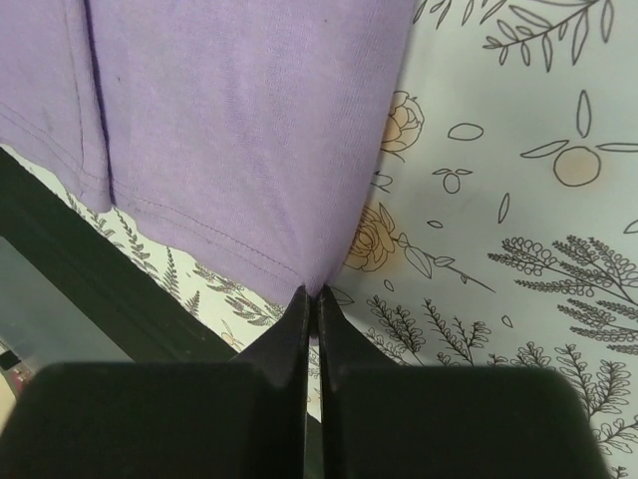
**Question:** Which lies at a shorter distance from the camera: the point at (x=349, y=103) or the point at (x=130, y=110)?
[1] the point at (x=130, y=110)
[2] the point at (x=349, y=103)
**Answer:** [2] the point at (x=349, y=103)

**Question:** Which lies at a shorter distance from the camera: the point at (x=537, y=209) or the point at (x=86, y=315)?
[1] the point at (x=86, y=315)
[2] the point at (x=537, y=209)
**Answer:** [2] the point at (x=537, y=209)

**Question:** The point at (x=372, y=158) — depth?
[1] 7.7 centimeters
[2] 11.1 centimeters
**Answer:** [2] 11.1 centimeters

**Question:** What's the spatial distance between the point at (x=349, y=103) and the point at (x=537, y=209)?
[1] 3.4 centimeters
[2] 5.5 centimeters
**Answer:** [2] 5.5 centimeters

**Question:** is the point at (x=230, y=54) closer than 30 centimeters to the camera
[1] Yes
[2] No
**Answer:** [1] Yes

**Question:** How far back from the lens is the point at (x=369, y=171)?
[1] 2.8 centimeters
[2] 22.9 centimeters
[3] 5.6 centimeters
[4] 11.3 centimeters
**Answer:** [4] 11.3 centimeters

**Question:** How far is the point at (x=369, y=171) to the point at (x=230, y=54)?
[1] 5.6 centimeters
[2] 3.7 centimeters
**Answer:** [1] 5.6 centimeters

